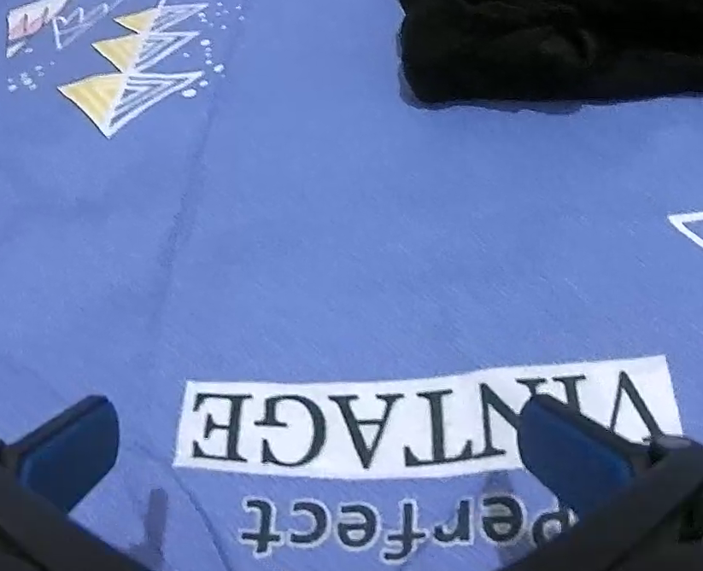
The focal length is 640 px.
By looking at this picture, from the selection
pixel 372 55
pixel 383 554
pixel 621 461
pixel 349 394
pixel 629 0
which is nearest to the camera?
pixel 621 461

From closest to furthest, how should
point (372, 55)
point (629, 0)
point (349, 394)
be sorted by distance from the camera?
1. point (349, 394)
2. point (629, 0)
3. point (372, 55)

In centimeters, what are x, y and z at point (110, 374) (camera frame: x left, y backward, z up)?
(9.0, -22.6, -3.4)

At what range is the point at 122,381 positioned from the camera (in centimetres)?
22.4

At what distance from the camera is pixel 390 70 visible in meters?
0.31

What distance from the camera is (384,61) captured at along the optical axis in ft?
1.04

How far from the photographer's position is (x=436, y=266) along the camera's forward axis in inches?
9.42

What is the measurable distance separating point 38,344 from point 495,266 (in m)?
0.18

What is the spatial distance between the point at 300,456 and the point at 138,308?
0.09 m

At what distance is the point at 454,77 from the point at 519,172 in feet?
0.19

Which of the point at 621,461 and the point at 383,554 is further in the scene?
the point at 383,554

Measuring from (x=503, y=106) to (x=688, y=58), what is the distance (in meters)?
0.10

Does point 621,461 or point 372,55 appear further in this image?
point 372,55

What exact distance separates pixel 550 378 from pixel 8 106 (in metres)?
0.35

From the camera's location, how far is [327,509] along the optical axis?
190mm

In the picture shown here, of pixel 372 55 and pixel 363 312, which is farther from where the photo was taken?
pixel 372 55

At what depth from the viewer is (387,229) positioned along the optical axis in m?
0.25

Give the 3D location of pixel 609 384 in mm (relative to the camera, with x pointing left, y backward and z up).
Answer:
(-87, -202, -34)

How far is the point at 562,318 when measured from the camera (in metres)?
0.22

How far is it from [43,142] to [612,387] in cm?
30.4

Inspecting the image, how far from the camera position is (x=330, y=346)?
0.23m

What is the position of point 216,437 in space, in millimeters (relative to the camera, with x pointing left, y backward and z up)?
(45, -208, -52)

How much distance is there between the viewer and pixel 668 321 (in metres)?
0.21
